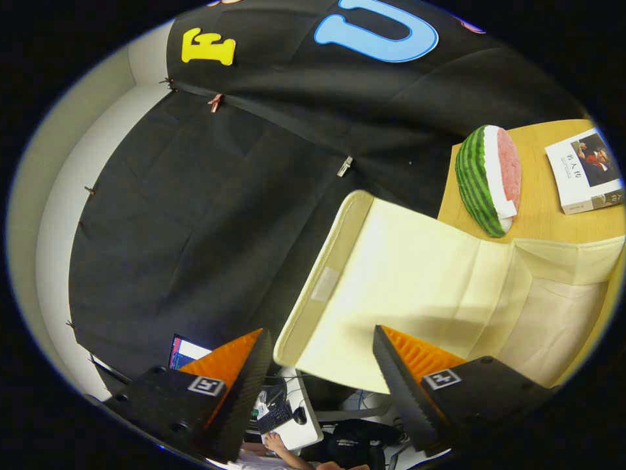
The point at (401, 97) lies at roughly 49 centimeters from the camera.
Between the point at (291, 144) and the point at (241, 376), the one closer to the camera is the point at (241, 376).
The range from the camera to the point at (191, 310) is 72 centimeters.
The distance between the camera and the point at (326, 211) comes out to 87 centimeters.
